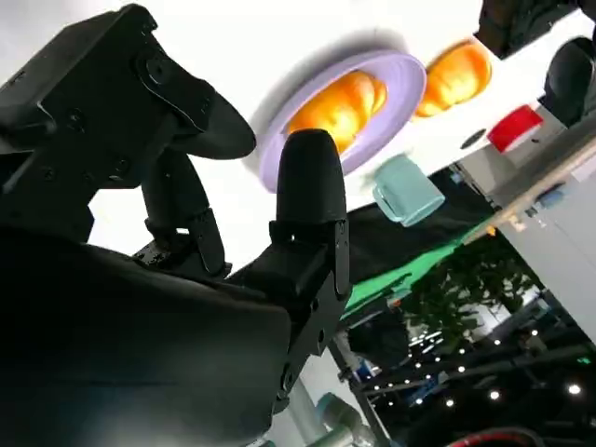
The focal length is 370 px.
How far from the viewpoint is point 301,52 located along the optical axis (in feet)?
0.887

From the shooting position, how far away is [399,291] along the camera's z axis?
4.955 ft

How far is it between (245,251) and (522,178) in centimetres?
205.7

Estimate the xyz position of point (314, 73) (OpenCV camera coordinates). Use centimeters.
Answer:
(1.3, -12.7, 29.8)

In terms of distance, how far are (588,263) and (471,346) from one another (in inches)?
105.18

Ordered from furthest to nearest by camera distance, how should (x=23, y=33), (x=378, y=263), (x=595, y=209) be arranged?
(x=595, y=209)
(x=378, y=263)
(x=23, y=33)

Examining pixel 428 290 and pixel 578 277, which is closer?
pixel 578 277

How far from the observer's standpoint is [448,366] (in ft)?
14.906

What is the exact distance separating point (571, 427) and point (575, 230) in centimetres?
302.2

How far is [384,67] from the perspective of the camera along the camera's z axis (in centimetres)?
33.1

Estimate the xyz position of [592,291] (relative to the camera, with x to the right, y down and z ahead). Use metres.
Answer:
(1.811, 0.394, 2.220)

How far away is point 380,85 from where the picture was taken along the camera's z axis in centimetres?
33.3

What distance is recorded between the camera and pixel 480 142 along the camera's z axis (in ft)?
2.520

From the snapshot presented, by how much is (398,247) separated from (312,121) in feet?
2.636

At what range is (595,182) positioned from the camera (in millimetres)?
1937

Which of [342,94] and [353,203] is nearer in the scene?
[342,94]

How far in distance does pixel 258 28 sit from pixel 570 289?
9.197 ft

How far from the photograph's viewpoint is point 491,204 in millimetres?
1217

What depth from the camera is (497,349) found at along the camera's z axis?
434.1cm

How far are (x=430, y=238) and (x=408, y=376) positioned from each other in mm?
4321

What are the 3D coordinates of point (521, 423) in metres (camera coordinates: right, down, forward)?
(2.531, 2.223, 4.083)

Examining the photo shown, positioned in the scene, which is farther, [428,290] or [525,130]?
[428,290]

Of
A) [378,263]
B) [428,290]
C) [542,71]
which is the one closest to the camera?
[542,71]
